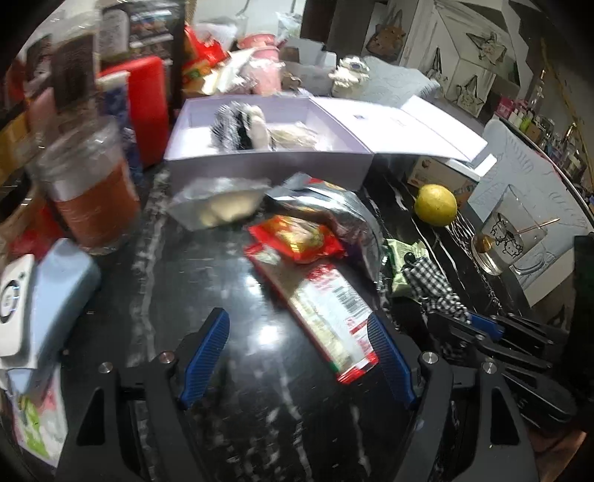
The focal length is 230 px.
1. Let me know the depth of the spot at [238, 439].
~105 millimetres
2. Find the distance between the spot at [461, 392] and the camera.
~56 millimetres
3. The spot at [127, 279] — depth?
~158 millimetres
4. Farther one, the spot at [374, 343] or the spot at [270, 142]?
the spot at [270, 142]
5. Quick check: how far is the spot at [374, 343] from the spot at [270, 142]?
~278 millimetres
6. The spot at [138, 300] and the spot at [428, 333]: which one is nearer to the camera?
the spot at [138, 300]
